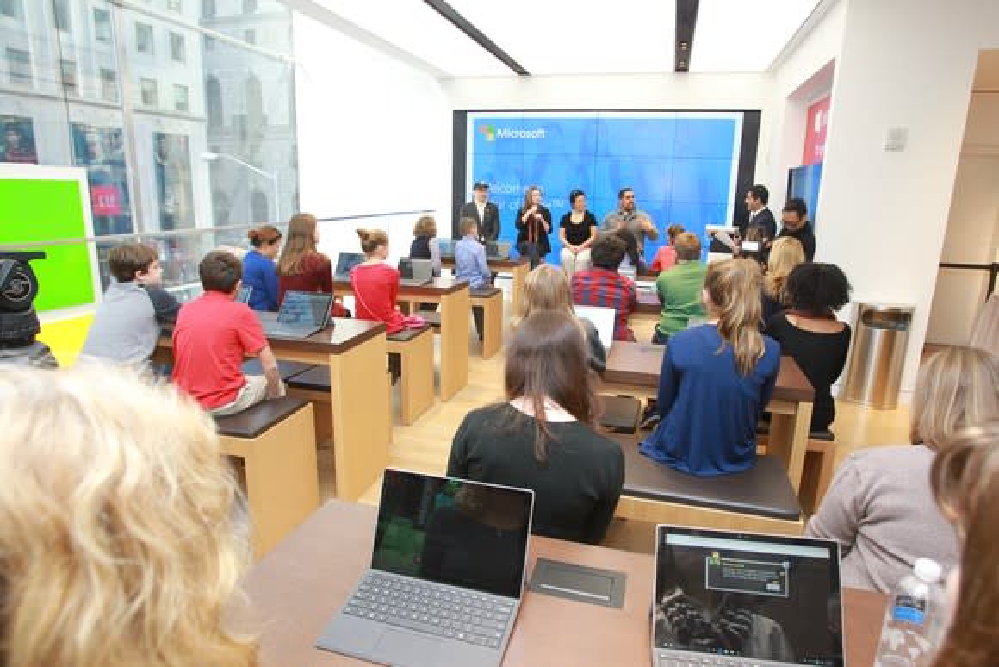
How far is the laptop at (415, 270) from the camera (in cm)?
465.6
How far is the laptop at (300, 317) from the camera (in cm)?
291.8
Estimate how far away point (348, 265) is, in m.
5.012
